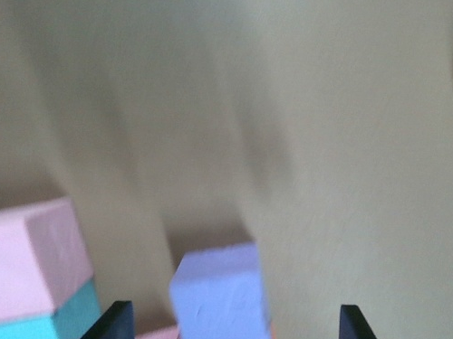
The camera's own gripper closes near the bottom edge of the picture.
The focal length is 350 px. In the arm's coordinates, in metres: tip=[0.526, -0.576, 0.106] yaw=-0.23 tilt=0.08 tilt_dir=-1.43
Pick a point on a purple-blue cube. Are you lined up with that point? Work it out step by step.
Purple-blue cube: pixel (216, 287)
Going straight down, the gripper lands at: (240, 275)
Error right in the picture ≈ -0.015 m
Error up in the picture ≈ -0.007 m
Picture right, in the arm's axes = (cos(yaw), sin(yaw)) = (cos(-0.23), sin(-0.23)) = (0.974, -0.228)
Picture up, in the arm's axes = (-sin(yaw), cos(yaw)) = (0.228, 0.974)
Move = error right * picture right + error up * picture up = -0.015 * (0.974, -0.228) + (-0.007) * (0.228, 0.974) = (-0.016, -0.003) m
New position = tip + move = (0.526, -0.576) + (-0.016, -0.003) = (0.510, -0.579) m
Distance to move = sqrt((-0.016)^2 + (-0.003)^2) = 0.016 m
Lined up (within 0.02 m)? 0.016 < 0.02, so yes
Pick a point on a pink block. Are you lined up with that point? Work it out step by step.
Pink block: pixel (30, 263)
Going straight down, the gripper lands at: (240, 275)
Error right in the picture ≈ -0.128 m
Error up in the picture ≈ 0.011 m
Picture right, in the arm's axes = (cos(yaw), sin(yaw)) = (cos(-0.23), sin(-0.23)) = (0.974, -0.228)
Picture up, in the arm's axes = (-sin(yaw), cos(yaw)) = (0.228, 0.974)
Move = error right * picture right + error up * picture up = -0.128 * (0.974, -0.228) + 0.011 * (0.228, 0.974) = (-0.122, 0.040) m
New position = tip + move = (0.526, -0.576) + (-0.122, 0.040) = (0.404, -0.536) m
Distance to move = sqrt((-0.122)^2 + 0.040^2) = 0.128 m
Lined up (within 0.02 m)? 0.128 >= 0.02, so no
